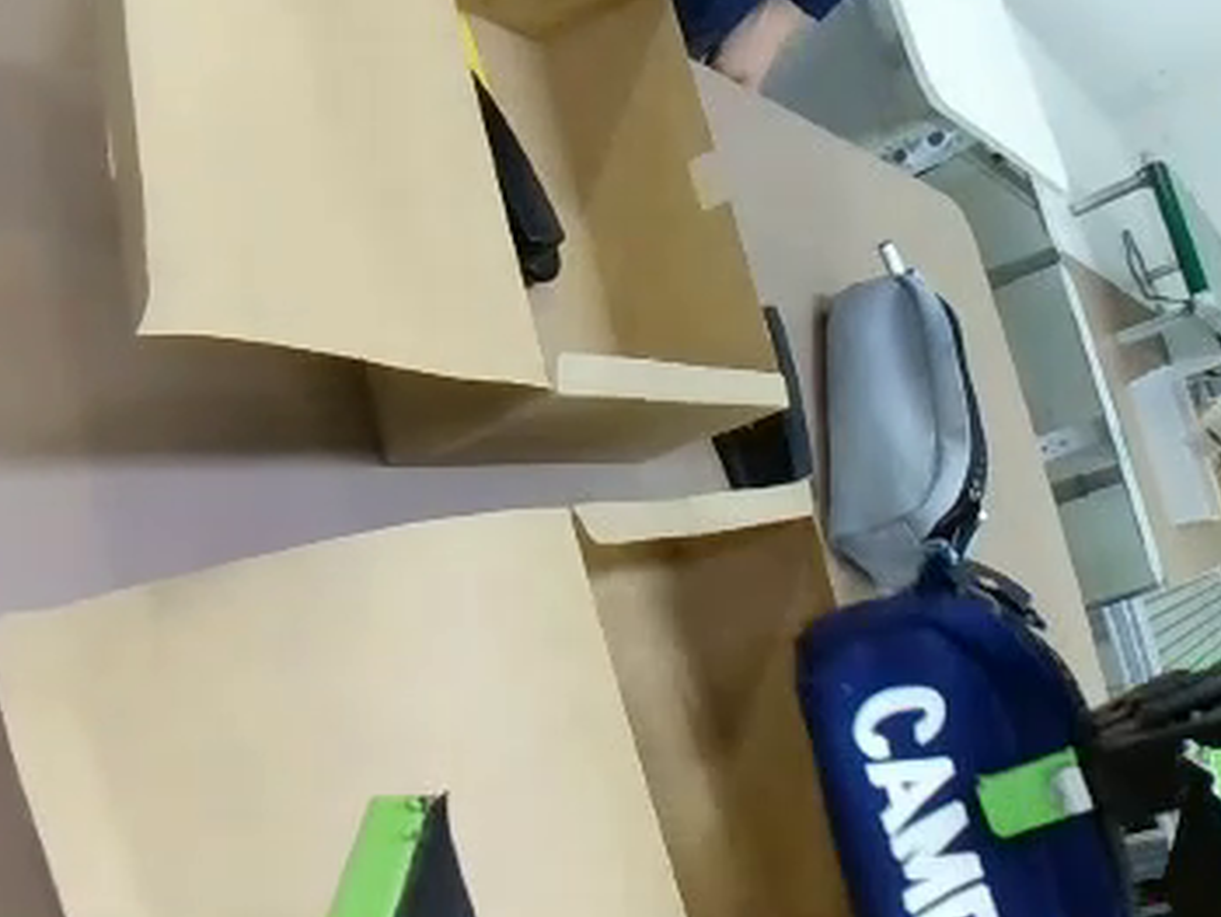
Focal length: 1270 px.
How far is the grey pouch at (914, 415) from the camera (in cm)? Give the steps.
True span: about 9.6 cm
Edge pixels: (829, 417), (979, 414)
Apparent span = sqrt((979 - 829)^2 + (417 - 414)^2) = 150 px
Depth = focal length * true span / apparent span = 1270 * 9.6 / 150 = 81.3 cm
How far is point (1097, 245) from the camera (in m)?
2.62
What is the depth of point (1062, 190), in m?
2.03
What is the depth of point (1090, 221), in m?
2.63
